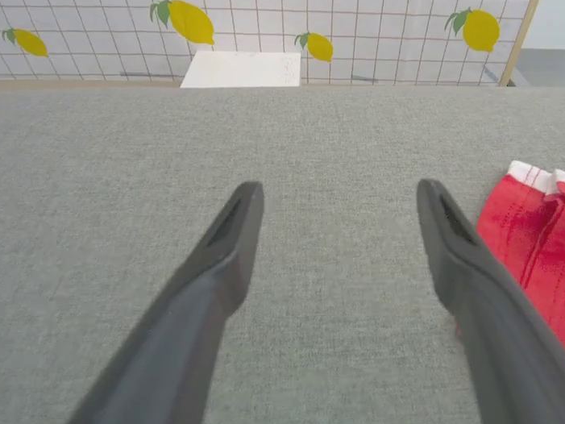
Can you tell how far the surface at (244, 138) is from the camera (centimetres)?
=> It's 27.5 centimetres away.
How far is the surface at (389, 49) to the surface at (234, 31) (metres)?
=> 0.318 metres
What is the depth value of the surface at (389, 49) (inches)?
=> The surface at (389, 49) sits about 30.1 inches away.
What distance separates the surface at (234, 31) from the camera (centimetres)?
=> 75.7 centimetres or so.
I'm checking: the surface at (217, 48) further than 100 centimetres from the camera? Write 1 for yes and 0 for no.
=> 0
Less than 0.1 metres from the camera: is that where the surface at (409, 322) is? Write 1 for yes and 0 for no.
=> 0
